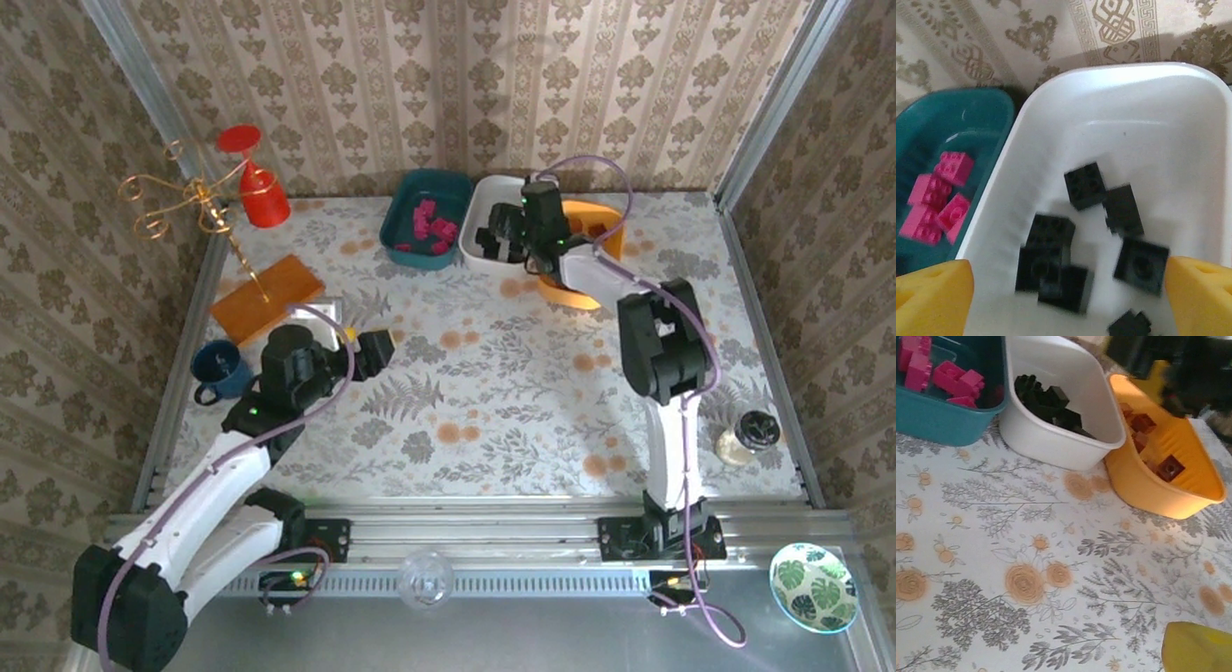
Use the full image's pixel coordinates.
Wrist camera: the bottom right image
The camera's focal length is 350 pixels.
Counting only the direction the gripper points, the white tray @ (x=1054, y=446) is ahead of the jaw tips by 34 cm.
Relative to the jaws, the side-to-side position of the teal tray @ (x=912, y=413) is 11 cm to the left.
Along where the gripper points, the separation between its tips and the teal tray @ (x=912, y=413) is 28 cm.
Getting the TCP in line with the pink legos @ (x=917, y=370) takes 12 cm to the left and 5 cm up.
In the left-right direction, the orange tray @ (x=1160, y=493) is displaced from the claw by 17 cm to the right.
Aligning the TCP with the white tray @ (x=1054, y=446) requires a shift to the right.
